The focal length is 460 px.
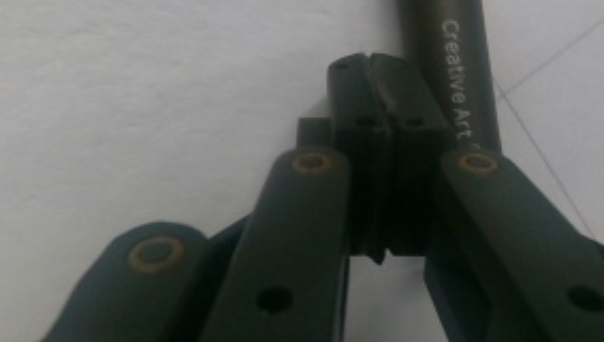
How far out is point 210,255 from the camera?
2.66 inches

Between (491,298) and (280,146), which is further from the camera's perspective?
(280,146)

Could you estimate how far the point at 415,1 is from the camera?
10.0cm

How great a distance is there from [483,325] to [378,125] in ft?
0.12

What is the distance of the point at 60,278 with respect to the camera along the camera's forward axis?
0.375 feet

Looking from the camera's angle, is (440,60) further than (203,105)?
No

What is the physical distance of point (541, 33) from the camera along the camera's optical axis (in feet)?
0.37

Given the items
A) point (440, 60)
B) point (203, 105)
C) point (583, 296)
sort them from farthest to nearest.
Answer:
point (203, 105) > point (440, 60) > point (583, 296)

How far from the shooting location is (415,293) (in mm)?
120

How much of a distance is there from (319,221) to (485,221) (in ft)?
0.08

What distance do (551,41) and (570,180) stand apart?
0.123 feet

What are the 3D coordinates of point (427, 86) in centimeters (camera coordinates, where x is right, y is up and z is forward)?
(2.6, 1.8, 9.4)

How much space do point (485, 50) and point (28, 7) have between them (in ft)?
0.33

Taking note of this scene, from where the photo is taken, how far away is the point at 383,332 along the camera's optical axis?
0.12 metres

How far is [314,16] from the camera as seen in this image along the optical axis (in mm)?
110

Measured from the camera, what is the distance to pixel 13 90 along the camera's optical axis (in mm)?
109

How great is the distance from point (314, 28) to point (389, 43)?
0.74 inches

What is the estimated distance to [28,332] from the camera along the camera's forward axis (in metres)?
0.12

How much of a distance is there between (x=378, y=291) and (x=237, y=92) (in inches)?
2.41

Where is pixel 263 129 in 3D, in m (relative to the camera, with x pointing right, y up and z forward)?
(-0.009, 0.010, 0.113)

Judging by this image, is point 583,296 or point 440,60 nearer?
point 583,296

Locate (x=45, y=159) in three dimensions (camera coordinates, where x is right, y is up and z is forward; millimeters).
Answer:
(-59, 3, 111)

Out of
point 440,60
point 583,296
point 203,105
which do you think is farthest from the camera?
point 203,105
